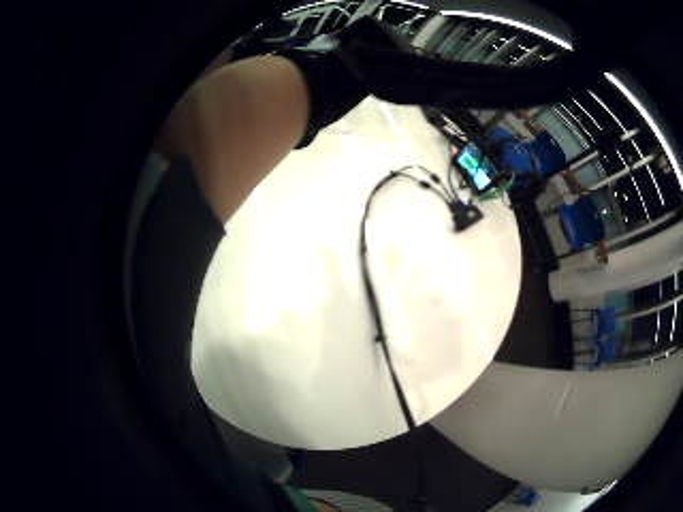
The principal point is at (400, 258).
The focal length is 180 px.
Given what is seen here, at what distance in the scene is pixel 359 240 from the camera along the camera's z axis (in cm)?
24.2

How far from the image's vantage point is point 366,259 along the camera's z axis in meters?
0.234

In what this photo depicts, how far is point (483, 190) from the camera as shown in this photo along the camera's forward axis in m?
0.382

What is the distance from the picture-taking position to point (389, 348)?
0.699ft

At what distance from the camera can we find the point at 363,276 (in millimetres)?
230

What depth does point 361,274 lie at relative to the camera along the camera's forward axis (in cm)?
23.0

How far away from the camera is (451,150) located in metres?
0.422
